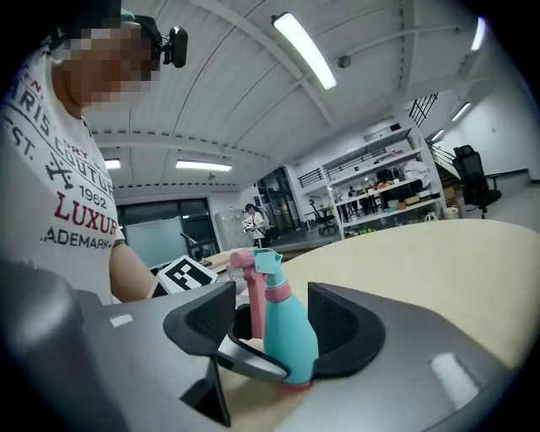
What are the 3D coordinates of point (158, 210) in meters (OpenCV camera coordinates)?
(-3.257, -0.239, 2.996)

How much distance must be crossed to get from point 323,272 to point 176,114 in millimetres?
2474

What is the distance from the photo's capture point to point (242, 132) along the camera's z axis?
222.6 centimetres

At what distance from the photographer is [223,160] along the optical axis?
9.608 feet

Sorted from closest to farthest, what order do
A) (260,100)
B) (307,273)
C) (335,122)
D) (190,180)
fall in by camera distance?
(307,273) < (260,100) < (335,122) < (190,180)

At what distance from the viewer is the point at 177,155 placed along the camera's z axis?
6.948 ft

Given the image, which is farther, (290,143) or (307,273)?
(290,143)

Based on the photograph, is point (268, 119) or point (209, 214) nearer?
point (268, 119)

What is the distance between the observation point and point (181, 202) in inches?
139.84

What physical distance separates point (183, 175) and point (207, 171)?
0.665m

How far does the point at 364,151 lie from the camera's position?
200.4 cm

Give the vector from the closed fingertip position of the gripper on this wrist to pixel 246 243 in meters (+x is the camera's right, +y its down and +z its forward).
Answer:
(-0.761, 0.750, 3.949)

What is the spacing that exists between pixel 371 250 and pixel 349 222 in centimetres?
204.9

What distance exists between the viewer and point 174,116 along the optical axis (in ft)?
4.282

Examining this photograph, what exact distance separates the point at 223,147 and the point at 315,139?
7.071 ft

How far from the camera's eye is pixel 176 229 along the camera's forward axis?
329.1cm

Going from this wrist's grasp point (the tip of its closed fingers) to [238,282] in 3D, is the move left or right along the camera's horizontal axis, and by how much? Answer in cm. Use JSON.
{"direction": "left", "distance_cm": 67.7}

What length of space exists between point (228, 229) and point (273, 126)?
294.1cm

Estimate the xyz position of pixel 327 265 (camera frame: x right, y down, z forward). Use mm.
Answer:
(239, 195, 489)

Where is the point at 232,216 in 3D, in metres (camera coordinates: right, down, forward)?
(-1.185, -0.071, 3.882)

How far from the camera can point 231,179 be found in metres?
4.124

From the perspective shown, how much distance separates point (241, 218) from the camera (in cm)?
412.7

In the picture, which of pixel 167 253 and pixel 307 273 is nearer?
pixel 307 273

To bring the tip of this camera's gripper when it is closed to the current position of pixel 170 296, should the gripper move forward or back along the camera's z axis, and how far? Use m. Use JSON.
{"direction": "back", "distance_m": 0.037}

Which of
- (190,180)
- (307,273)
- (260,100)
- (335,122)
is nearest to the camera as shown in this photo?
(307,273)

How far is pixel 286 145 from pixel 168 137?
2.685 metres

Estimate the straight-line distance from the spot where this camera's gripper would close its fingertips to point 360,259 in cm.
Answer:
49.3
